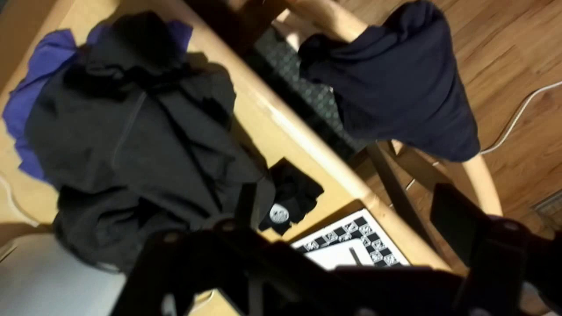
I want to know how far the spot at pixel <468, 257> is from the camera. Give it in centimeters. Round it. 13 centimeters
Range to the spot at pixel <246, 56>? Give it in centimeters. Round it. 74 centimeters
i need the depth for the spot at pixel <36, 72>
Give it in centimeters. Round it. 44 centimeters
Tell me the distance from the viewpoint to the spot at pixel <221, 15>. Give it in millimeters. 1083 millimeters
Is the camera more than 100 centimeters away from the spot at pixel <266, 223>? no
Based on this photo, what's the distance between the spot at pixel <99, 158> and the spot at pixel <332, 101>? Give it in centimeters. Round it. 55 centimeters
